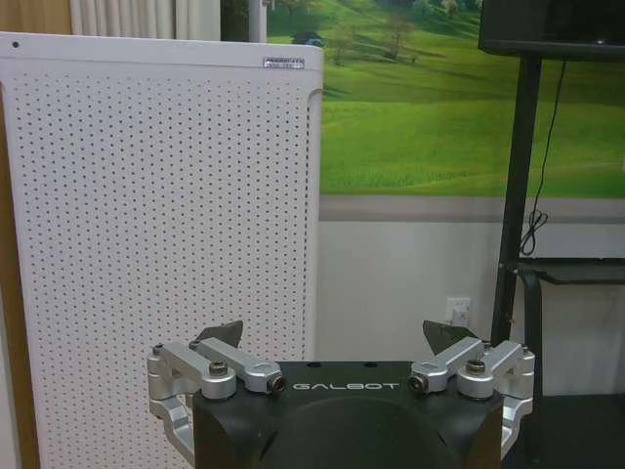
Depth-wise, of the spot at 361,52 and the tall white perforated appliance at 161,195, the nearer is the tall white perforated appliance at 161,195.
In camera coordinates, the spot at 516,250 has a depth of 1.13m.
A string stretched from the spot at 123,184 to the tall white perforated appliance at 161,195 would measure 0.07m.
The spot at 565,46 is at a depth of 0.93m.
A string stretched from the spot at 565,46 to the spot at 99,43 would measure 1.03m.
